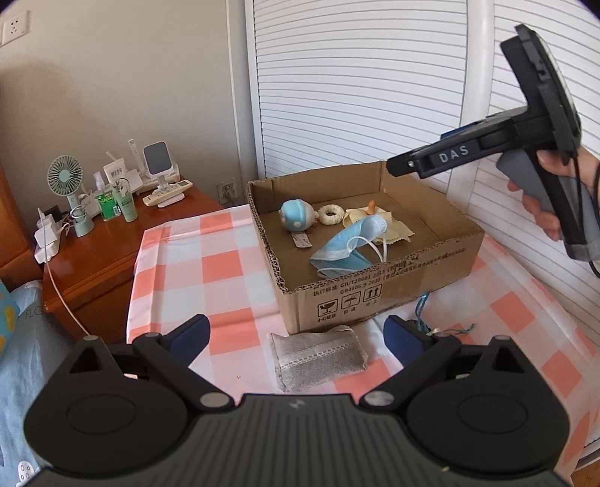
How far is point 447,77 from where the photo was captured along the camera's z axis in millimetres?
406

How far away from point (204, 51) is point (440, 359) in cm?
102.1

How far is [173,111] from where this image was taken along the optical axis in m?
0.774

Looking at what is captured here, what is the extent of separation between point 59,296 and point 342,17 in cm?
88.5

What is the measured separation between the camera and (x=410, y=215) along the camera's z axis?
1.391 ft

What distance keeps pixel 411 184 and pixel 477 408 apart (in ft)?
1.362

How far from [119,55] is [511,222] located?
1083 millimetres

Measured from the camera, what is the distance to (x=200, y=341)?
12.4cm

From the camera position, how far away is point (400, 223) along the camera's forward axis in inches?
15.63

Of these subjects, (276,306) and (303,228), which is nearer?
(276,306)

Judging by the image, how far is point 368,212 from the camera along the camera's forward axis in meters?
0.417

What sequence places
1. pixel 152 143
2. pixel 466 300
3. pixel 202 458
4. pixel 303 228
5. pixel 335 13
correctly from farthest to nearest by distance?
pixel 152 143 → pixel 335 13 → pixel 303 228 → pixel 466 300 → pixel 202 458

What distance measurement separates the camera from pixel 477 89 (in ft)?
1.134

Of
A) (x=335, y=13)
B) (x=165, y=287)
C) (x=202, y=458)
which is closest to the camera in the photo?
(x=202, y=458)

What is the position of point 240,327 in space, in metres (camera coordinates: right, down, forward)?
(-0.062, 0.084, 0.298)

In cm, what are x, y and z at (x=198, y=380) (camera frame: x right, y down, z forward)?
(-2.7, 3.5, 6.7)

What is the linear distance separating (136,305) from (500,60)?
0.677 metres

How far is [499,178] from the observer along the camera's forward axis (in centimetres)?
39.6

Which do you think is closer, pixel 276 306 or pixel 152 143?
pixel 276 306

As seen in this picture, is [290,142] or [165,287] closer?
[165,287]

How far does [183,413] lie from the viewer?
0.052 meters

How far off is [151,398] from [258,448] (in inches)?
1.19

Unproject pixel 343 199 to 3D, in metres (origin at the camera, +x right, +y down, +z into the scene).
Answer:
(0.082, -0.092, 0.483)
